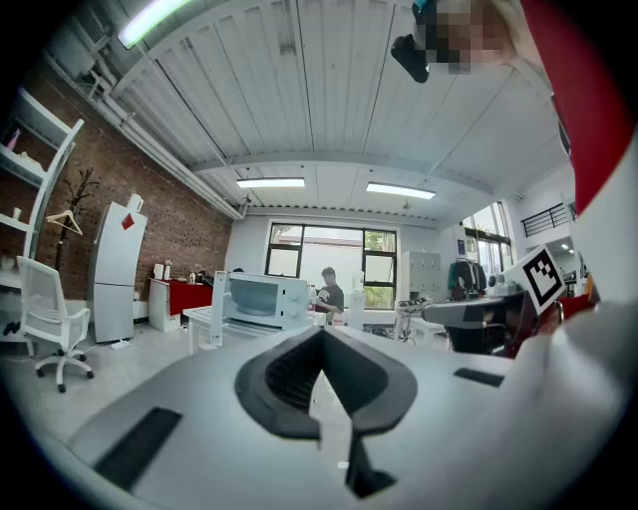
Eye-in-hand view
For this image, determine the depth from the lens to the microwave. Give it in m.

about 0.7 meters

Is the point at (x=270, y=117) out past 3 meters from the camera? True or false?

false

